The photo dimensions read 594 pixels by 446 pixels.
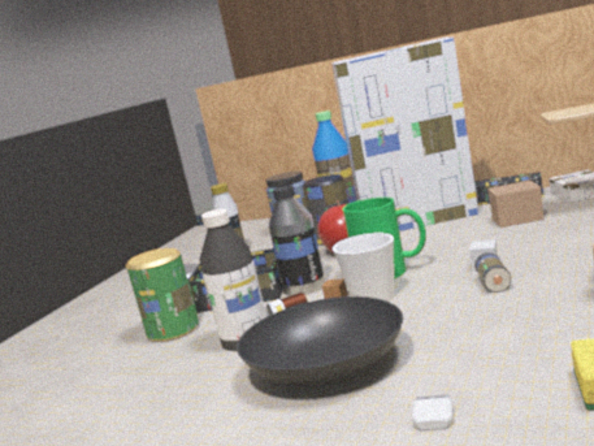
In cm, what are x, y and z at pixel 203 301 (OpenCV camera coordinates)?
(-13.5, 11.2, 98.9)

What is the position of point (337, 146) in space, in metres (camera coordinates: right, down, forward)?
(0.075, -0.143, 1.303)

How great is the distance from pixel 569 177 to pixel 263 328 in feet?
2.204

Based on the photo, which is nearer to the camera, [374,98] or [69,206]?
[374,98]

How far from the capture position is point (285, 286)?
986 mm

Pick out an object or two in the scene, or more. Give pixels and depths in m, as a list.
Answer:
- box (575, 186): 1.134 m
- bottle (295, 245): 0.958 m
- battery (493, 272): 0.834 m
- cup (367, 265): 0.858 m

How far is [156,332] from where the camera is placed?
35.69 inches

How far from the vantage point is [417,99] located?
1.136 m

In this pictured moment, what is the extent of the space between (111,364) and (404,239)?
1.682ft

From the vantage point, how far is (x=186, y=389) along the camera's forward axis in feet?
2.484

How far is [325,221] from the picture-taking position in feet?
3.615

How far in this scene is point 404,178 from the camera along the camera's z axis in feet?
3.822

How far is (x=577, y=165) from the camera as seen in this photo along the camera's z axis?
1.405 metres

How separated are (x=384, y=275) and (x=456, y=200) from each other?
36.4 centimetres

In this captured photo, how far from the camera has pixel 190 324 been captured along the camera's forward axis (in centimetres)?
91.8

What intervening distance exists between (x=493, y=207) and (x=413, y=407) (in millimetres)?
582
